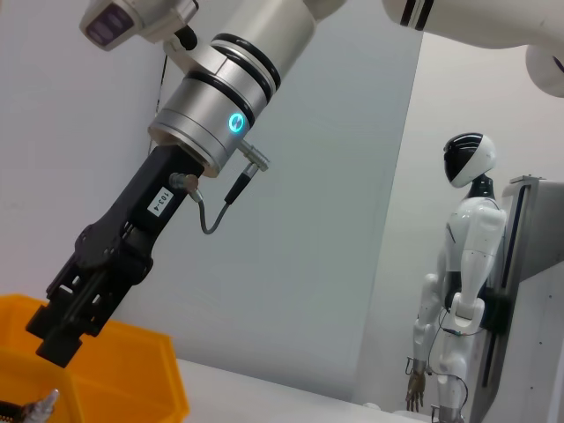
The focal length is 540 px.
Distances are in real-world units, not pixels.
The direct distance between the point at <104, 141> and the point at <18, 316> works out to 27.8 centimeters.
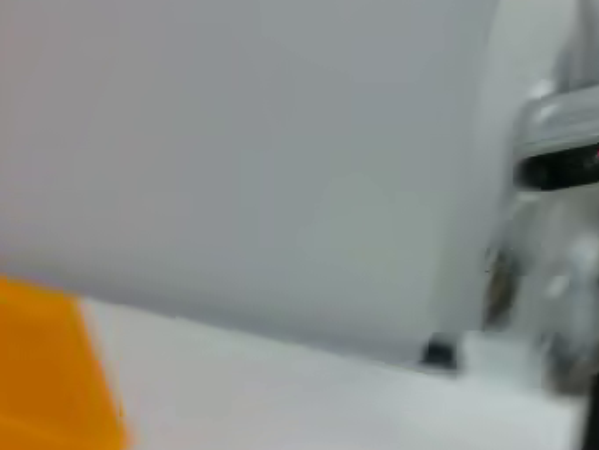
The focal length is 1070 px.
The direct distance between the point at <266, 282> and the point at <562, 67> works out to 145.9 centimeters.
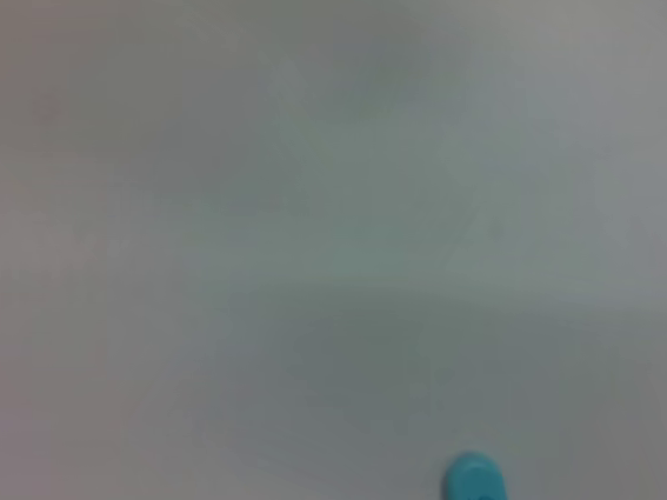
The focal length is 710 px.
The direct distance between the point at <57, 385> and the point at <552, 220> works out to 13.9 centimeters.
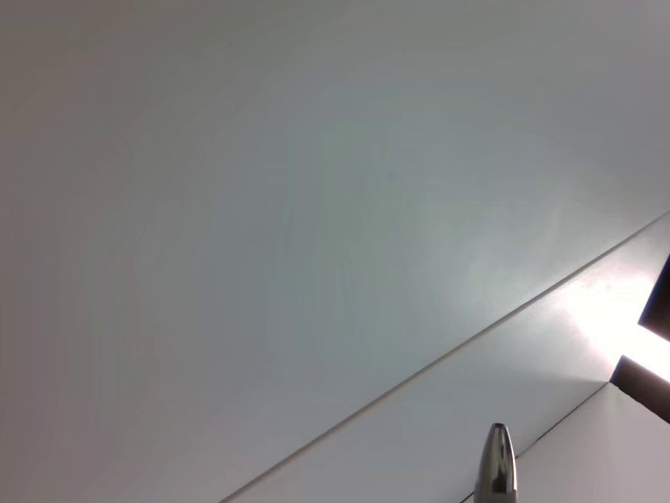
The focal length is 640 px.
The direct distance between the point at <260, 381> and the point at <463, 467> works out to 48.8 centimeters.
